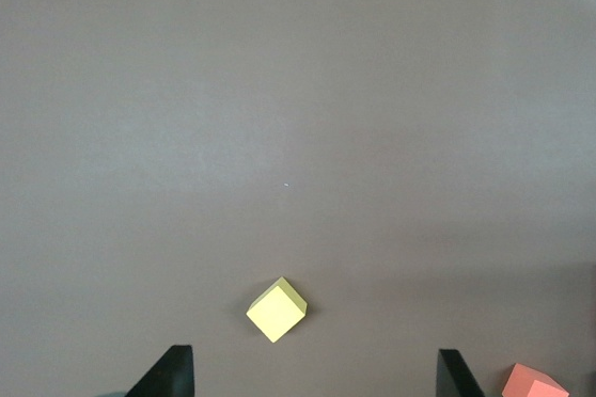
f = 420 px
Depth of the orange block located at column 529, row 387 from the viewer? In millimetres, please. 627mm
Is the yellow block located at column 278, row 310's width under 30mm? no
